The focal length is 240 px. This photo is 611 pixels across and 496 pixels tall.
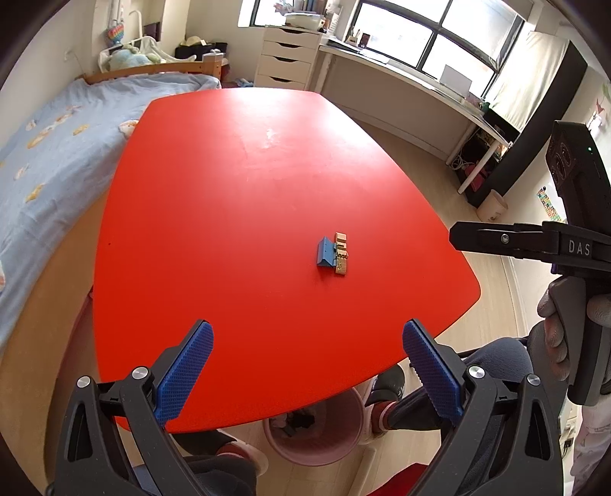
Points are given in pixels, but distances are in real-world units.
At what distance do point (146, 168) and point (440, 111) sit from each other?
2.126m

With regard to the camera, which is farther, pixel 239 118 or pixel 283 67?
pixel 283 67

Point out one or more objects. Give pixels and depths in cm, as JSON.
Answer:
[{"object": "pink bin", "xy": [317, 435], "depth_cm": 49.1}, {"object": "red table", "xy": [229, 191], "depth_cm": 29.1}]

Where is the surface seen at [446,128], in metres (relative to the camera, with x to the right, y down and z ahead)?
(1.216, -1.148, 1.573)

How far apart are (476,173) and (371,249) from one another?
66.09 inches

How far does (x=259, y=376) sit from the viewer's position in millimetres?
183

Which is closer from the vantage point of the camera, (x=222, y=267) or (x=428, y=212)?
(x=222, y=267)

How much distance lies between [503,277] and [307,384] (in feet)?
5.232

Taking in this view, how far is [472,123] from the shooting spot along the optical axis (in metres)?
1.419

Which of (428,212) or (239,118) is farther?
(239,118)

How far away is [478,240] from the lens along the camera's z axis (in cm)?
11.2

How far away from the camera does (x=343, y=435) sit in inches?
16.32

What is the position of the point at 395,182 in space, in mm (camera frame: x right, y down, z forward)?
(161, -142, 401)

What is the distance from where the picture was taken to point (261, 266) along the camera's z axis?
24.3cm

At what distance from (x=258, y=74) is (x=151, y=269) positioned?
1497mm

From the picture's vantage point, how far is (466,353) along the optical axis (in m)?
0.497

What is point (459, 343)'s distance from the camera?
0.800 metres

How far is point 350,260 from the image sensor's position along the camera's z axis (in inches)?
10.84
